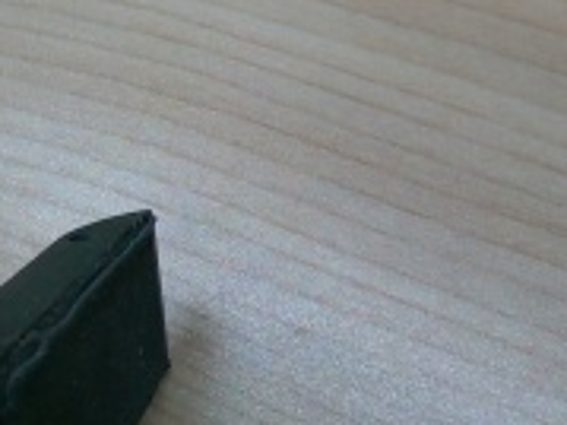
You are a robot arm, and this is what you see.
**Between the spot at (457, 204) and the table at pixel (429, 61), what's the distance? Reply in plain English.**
A straight line from the spot at (457, 204) to the table at pixel (429, 61) would be 29 mm long.

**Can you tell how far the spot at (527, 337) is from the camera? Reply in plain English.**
The z-distance from the camera to the spot at (527, 337) is 98 mm.

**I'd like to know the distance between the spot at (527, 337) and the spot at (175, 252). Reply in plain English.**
As the crow flies, the spot at (527, 337) to the spot at (175, 252) is 56 mm.

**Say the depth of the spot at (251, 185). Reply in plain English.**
The depth of the spot at (251, 185) is 117 mm.

